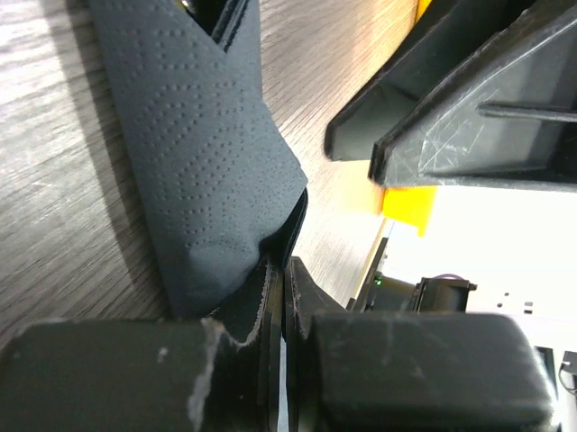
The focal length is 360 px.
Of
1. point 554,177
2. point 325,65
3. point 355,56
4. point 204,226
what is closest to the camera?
point 204,226

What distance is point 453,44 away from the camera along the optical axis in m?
0.133

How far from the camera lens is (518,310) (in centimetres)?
40.9

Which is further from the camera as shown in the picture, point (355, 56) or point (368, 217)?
point (368, 217)

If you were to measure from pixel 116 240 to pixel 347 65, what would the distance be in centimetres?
16.3

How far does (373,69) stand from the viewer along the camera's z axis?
25.1cm

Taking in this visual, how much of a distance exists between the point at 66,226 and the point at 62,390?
0.044 m

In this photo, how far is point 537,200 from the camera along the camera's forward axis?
0.643m

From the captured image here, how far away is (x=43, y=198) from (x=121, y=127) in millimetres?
20

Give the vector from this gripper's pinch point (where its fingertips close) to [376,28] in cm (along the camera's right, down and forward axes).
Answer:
(6.0, -14.2, 8.0)

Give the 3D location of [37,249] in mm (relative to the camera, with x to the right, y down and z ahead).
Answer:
(-44, 6, 61)

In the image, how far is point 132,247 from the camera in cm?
8.2

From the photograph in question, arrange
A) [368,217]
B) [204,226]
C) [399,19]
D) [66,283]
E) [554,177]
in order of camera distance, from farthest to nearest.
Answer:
[368,217], [399,19], [554,177], [204,226], [66,283]

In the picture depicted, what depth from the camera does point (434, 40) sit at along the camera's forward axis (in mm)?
129

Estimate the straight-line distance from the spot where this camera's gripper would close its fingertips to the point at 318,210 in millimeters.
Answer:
70

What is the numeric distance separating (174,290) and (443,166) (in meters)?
0.085

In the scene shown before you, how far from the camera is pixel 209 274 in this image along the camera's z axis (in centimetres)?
9.7

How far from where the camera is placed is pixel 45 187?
60 millimetres

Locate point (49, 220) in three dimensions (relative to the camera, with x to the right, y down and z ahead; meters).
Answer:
(-0.043, 0.000, 0.062)

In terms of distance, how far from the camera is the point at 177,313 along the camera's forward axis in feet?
0.327

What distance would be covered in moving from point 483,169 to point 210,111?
8.8 centimetres

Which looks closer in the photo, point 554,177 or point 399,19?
point 554,177

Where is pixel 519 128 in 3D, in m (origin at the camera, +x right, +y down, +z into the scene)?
(0.072, -0.028, 0.110)

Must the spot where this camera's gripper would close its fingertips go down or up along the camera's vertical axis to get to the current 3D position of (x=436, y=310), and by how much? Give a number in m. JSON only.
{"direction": "down", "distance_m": 0.104}

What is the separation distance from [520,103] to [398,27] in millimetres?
226

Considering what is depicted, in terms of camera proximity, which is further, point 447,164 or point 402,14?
point 402,14

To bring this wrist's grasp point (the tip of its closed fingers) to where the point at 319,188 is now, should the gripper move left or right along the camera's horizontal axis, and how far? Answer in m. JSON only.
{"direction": "right", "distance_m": 0.021}
